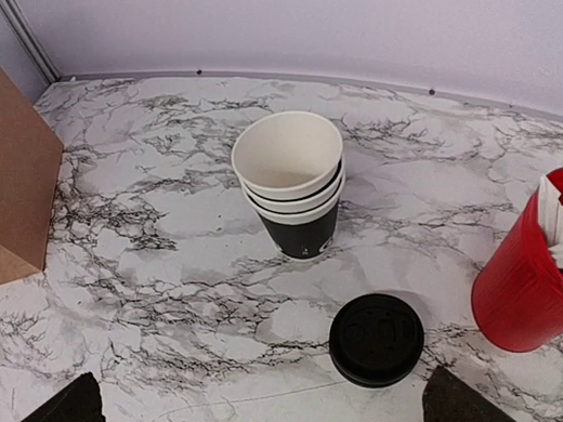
Range to the surface at column 196, row 250, in meters?
approximately 0.42 m
Range to the surface at column 284, row 71, in meters?
approximately 0.61 m
Range to the surface at column 232, row 363, in meters?
approximately 0.34 m
Range to the surface at column 177, row 411, in meters?
approximately 0.32 m
Range to the surface at column 390, row 26, in meters?
approximately 0.47 m
